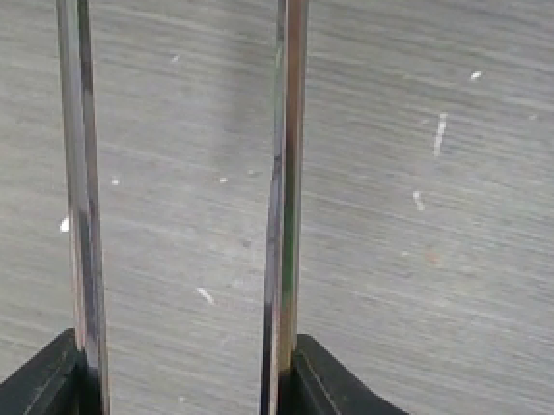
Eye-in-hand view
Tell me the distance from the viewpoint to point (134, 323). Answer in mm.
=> Around 325 millimeters.
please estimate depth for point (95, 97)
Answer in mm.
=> Around 302 millimeters.
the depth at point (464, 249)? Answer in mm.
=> Around 310 millimeters.
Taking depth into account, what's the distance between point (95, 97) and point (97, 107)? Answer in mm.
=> Around 4 millimeters.
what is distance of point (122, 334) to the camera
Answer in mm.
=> Around 327 millimeters.
